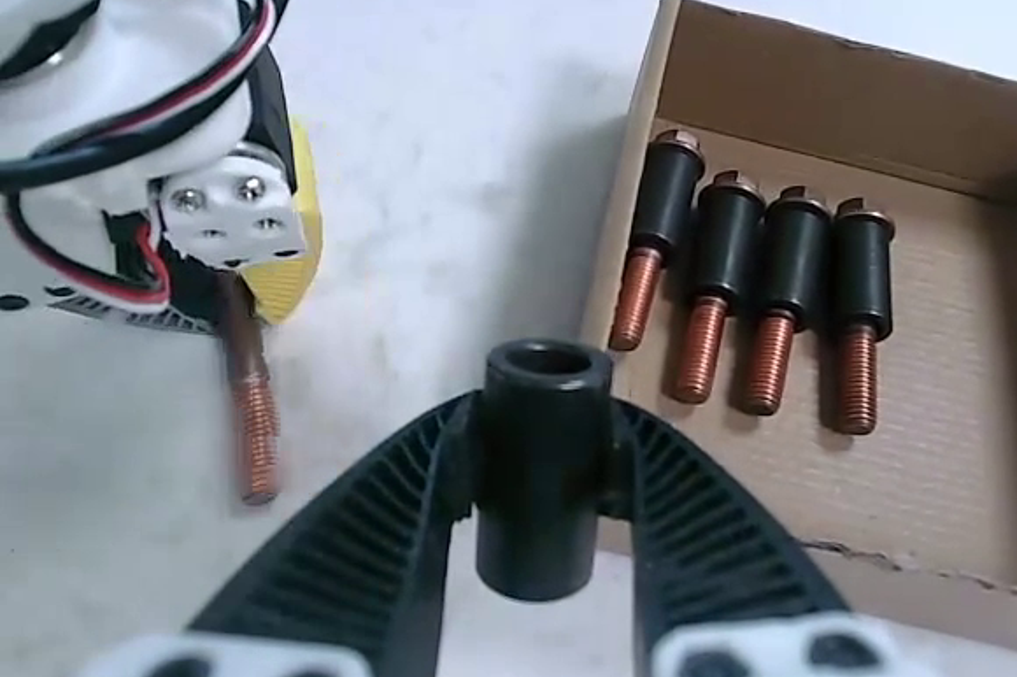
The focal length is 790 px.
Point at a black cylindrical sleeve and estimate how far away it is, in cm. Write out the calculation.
Location: (546, 490)
Edge pixels: (542, 601), (547, 341)
Span in the image = √((547 − 542)² + (601 − 341)²) = 260 px
Real span ≈ 4.2 cm
Depth = focal length × real span ÷ span in the image = 790 × 4.2 ÷ 260 = 12.8 cm
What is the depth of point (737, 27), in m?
0.23
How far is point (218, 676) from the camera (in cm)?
7.2
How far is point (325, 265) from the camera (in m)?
0.23
